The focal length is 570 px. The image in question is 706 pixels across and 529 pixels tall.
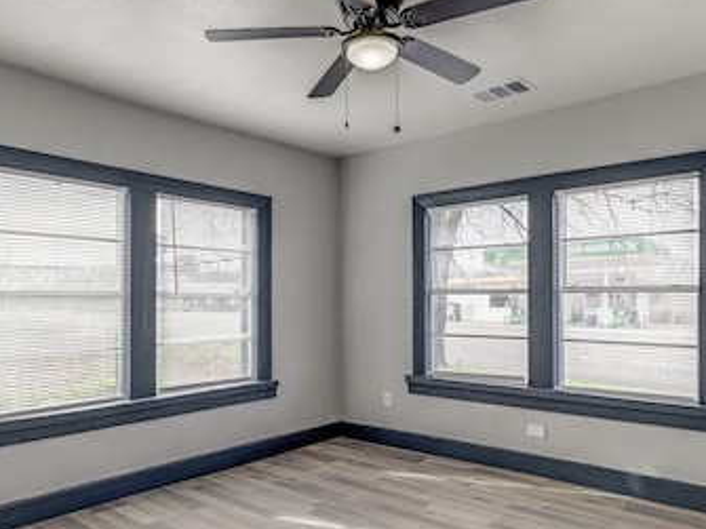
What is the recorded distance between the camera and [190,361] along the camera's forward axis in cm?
436

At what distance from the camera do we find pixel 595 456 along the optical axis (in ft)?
12.6

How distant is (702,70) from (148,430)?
4.28 metres

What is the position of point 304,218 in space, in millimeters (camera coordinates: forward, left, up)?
(5237, 438, 395)

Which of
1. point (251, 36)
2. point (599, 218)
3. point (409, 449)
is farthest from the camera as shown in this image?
point (409, 449)

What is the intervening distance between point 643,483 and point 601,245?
5.33ft

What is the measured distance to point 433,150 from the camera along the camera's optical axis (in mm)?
4939

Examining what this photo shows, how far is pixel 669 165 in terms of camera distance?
370 centimetres

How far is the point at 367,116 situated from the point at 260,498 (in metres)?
2.86

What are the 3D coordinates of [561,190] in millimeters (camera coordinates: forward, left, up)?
(4199, -1515, 512)

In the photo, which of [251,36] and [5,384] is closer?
[251,36]

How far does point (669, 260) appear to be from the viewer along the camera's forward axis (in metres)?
3.74

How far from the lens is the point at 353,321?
5.38 meters

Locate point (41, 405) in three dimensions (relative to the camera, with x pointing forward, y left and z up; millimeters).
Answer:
(3451, 1936, -889)

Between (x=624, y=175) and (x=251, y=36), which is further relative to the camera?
(x=624, y=175)

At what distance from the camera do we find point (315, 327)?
5257mm

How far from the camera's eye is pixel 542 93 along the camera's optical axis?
3.96 metres

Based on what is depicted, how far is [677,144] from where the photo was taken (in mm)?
3694

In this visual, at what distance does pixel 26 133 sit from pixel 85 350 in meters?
1.37

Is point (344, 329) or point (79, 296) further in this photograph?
point (344, 329)

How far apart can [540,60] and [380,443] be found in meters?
3.34

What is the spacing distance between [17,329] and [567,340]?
368cm

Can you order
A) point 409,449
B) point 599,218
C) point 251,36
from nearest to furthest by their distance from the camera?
1. point 251,36
2. point 599,218
3. point 409,449
